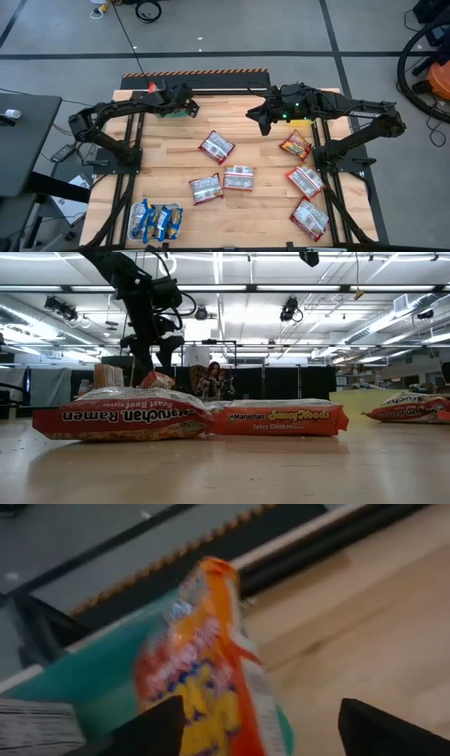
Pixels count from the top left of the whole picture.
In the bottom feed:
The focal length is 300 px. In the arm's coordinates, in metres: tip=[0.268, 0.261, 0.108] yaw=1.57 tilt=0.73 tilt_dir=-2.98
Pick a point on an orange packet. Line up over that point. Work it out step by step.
Orange packet: at (205, 685)
Where the gripper would land: (267, 716)
Gap right in the image: about -0.027 m
Gap up in the image: about 0.015 m
Image right, in the arm's axes = (cos(yaw), sin(yaw)) = (cos(1.57), sin(1.57)) = (0.001, 1.000)
Image up, in the arm's axes = (-sin(yaw), cos(yaw)) = (-1.000, 0.001)
Move = gap right * image right + gap up * image up = -0.027 * (0.001, 1.000) + 0.015 * (-1.000, 0.001) = (-0.015, -0.027) m
Goal = tip + move = (0.268, 0.261) + (-0.015, -0.027) = (0.253, 0.234) m
Distance to move = sqrt((-0.015)^2 + (-0.027)^2) = 0.031 m
Lined up already (within 0.02 m)? 0.031 >= 0.02, so no
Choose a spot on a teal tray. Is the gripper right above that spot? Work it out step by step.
Teal tray: at (105, 677)
Where the gripper would land: (267, 716)
Gap right in the image: about -0.116 m
Gap up in the image: about 0.043 m
Image right, in the arm's axes = (cos(yaw), sin(yaw)) = (cos(1.57), sin(1.57)) = (0.001, 1.000)
Image up, in the arm's axes = (-sin(yaw), cos(yaw)) = (-1.000, 0.001)
Move = gap right * image right + gap up * image up = -0.116 * (0.001, 1.000) + 0.043 * (-1.000, 0.001) = (-0.043, -0.116) m
Goal = tip + move = (0.268, 0.261) + (-0.043, -0.116) = (0.225, 0.145) m
Distance to move = sqrt((-0.043)^2 + (-0.116)^2) = 0.124 m
Lined up (within 0.02 m)? 0.124 >= 0.02, so no
